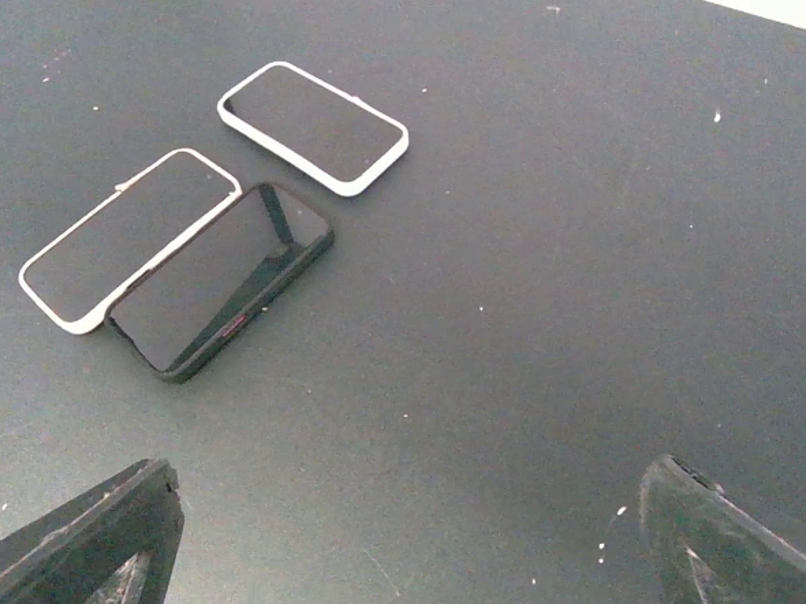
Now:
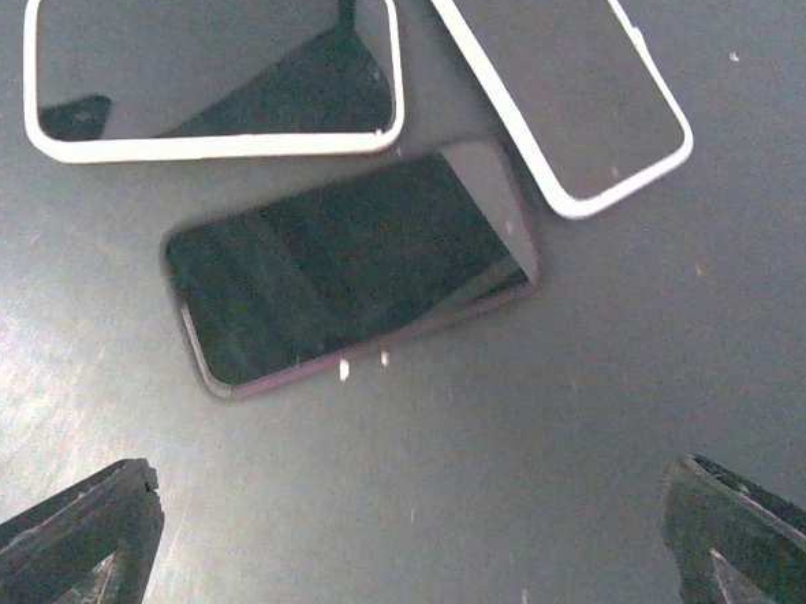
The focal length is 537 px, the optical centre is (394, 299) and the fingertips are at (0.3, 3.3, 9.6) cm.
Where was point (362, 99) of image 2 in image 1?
[209, 190]
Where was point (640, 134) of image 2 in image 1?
[375, 139]
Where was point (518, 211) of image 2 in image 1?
[302, 203]
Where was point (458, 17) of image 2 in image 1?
[249, 127]
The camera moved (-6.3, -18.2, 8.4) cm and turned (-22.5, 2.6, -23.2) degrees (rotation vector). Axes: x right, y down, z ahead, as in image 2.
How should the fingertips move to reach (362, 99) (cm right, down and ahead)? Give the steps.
Same point in image 1: (209, 190)
Lens distortion: small
With the camera's turn undone = (209, 190) rotated by (22.5, -2.6, 23.2) degrees = (259, -154)
Shift in y = -154 - 99 = -253 px
Pixels from centre = -154 - 299 = -453 px
Depth = (focal length * move down - pixels from centre * move ahead) / shift = (537 * (-18.2) - (-453) * 8.4) / (-253) = (-9773.4 - (-3805.2)) / (-253) = -5968.2 / (-253) = 23.6 cm
Right of the camera = (x - centre x) * depth / focal length = (362 - 394) * 23.6 / 537 = -1.4 cm
Down from the camera = (y - centre y) * depth / focal length = (99 - 299) * 23.6 / 537 = -8.8 cm
From the fingertips = (right, down, depth) - fingertips = (-1.4, -8.8, 23.6) - (0.3, 3.3, 9.6) = (-1.7, -12.1, 14.0) cm
If I closed now, would that point be between the fingertips? no
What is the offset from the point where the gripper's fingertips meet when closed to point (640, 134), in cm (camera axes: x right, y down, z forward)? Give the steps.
Same point in image 1: (375, 139)
Lens distortion: small
With the camera's turn undone = (375, 139) rotated by (22.5, -2.6, 23.2) degrees = (473, -129)
Shift in y = -129 - 134 = -263 px
Pixels from centre = -129 - 299 = -428 px
Depth = (focal length * move down - pixels from centre * move ahead) / shift = (537 * (-18.2) - (-428) * 8.4) / (-263) = (-9773.4 - (-3595.2)) / (-263) = -6178.2 / (-263) = 23.5 cm
Right of the camera = (x - centre x) * depth / focal length = (640 - 394) * 23.5 / 537 = 10.8 cm
Down from the camera = (y - centre y) * depth / focal length = (134 - 299) * 23.5 / 537 = -7.2 cm
From the fingertips = (right, down, depth) - fingertips = (10.8, -7.2, 23.5) - (0.3, 3.3, 9.6) = (10.5, -10.5, 13.9) cm
If I closed now, would that point be between the fingertips? no
